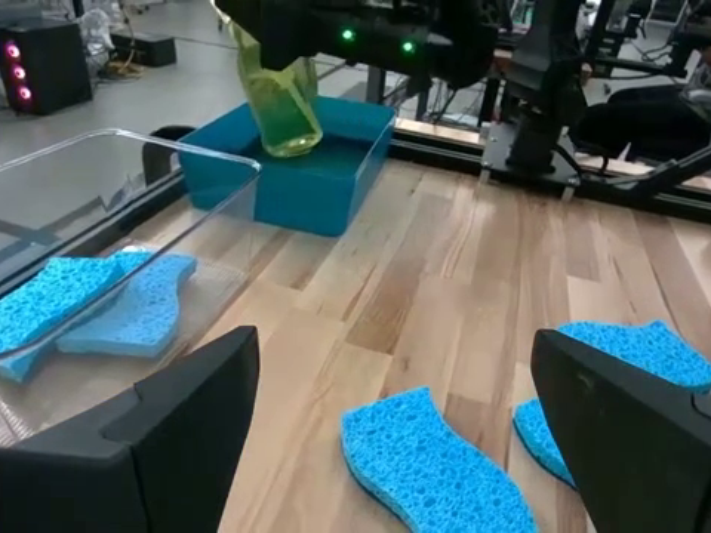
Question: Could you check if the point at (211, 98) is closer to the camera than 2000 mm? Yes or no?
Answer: no

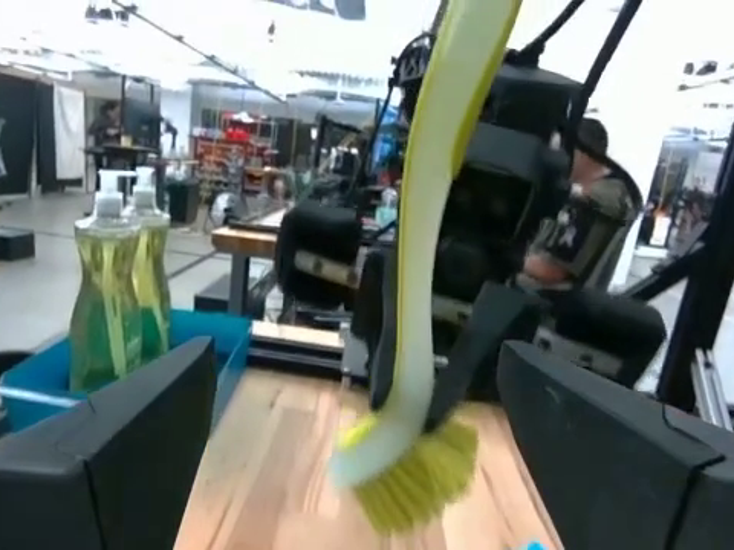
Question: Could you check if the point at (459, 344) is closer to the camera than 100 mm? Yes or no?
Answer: no

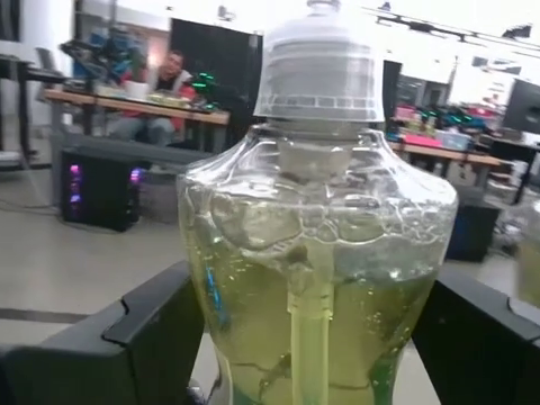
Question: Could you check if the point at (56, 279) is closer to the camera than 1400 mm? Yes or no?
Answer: no

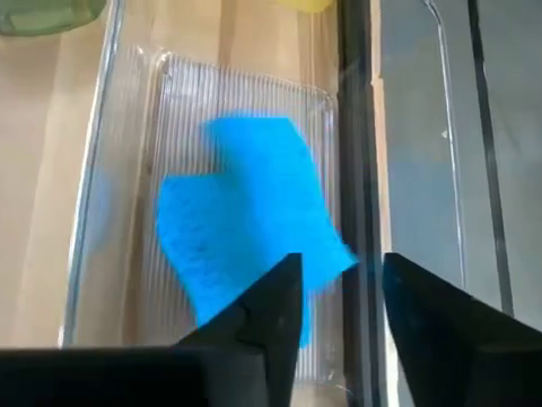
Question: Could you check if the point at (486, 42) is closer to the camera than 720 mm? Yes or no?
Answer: no

